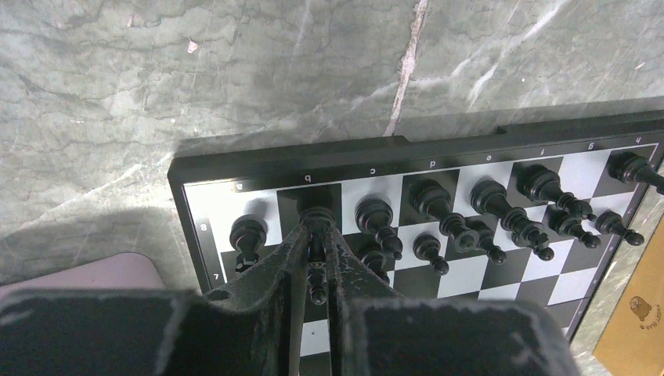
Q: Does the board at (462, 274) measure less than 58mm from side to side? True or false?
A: True
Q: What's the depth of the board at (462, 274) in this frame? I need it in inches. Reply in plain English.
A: Looking through the camera, the board at (462, 274) is about 8.5in away.
